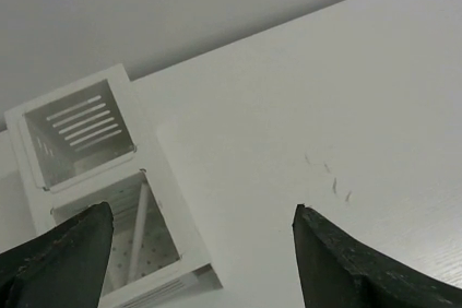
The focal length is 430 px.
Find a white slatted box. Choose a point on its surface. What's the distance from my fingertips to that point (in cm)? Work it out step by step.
Where the fingertips would meet: at (201, 214), depth: about 14.9 cm
White slatted box: at (87, 149), depth: about 43.4 cm
Forward = object depth - fingertip depth = 43.4 - 14.9 = 28.5 cm
Right of the fingertips: about -12.9 cm
Down from the fingertips: about -3.1 cm
Total distance = sqrt(forward^2 + right^2 + down^2) = sqrt(28.5^2 + (-12.9)^2 + (-3.1)^2) = 31.4 cm
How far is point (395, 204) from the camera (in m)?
0.421
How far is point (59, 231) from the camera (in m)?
0.117
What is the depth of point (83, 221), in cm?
12.5
